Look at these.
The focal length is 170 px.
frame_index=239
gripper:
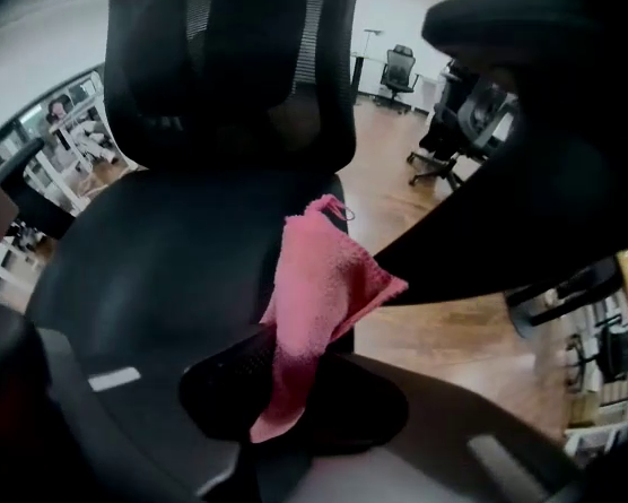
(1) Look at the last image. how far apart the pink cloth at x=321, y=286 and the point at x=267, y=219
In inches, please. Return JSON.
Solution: {"answer_in": 4.8}
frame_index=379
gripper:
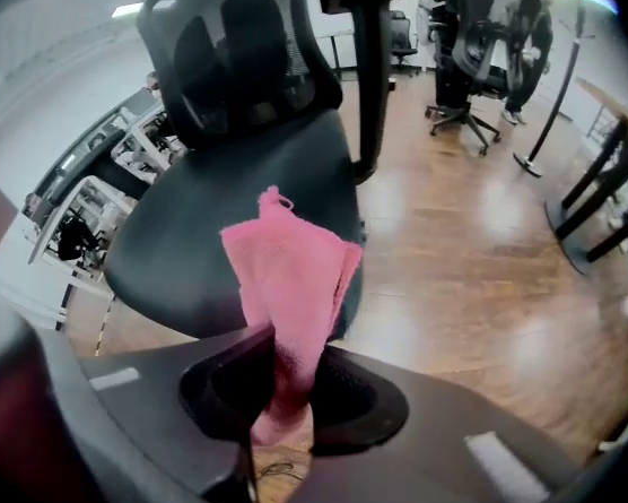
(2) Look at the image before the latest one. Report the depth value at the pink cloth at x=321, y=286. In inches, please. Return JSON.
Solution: {"answer_in": 3.7}
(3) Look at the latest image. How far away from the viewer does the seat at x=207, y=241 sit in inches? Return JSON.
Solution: {"answer_in": 7.0}
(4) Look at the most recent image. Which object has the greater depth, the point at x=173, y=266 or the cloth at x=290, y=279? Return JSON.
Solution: {"answer": "point at x=173, y=266"}
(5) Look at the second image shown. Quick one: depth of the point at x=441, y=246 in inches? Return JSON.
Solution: {"answer_in": 24.2}
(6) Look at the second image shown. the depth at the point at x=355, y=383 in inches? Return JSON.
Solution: {"answer_in": 2.5}
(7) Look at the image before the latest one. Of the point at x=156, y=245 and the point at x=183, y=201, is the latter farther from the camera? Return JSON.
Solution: {"answer": true}
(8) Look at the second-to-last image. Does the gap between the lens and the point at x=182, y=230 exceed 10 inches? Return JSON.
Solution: {"answer": false}
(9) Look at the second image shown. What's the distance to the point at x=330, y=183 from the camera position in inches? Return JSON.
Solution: {"answer_in": 7.0}
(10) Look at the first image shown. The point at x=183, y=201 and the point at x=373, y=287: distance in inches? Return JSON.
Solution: {"answer_in": 10.0}
